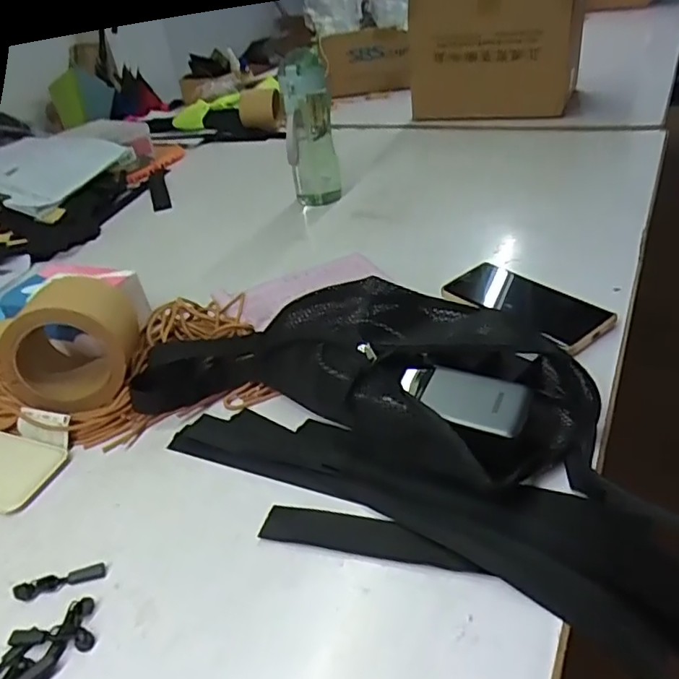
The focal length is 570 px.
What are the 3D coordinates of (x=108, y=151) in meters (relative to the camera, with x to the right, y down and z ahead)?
(-0.386, -0.315, 0.954)

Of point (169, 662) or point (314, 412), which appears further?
point (314, 412)

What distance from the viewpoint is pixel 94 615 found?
0.367 metres

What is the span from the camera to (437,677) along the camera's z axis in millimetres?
316

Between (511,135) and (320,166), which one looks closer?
(320,166)

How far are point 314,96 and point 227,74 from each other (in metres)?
0.766

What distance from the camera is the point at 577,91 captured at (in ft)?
4.056

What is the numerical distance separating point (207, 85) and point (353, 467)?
1144mm

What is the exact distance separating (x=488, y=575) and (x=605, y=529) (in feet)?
0.281

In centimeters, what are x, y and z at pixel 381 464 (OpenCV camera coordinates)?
(3.2, 9.4, 42.8)

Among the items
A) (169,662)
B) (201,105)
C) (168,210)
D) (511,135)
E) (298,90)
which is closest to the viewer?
(169,662)

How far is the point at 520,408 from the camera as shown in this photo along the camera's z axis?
0.398m

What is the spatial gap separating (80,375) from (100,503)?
0.142 meters

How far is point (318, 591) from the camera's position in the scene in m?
0.363

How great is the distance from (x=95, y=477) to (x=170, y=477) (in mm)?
64

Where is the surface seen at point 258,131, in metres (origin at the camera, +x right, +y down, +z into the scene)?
(-0.170, -0.440, 1.203)

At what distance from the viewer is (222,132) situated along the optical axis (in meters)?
1.255

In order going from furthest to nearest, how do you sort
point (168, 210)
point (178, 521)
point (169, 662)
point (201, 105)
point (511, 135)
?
point (201, 105) → point (511, 135) → point (168, 210) → point (178, 521) → point (169, 662)

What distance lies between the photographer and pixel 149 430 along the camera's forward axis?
1.643ft

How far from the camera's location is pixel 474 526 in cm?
37.8

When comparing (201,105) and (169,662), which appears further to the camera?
(201,105)

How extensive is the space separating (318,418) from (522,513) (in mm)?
183

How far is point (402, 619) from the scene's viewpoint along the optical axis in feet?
1.124
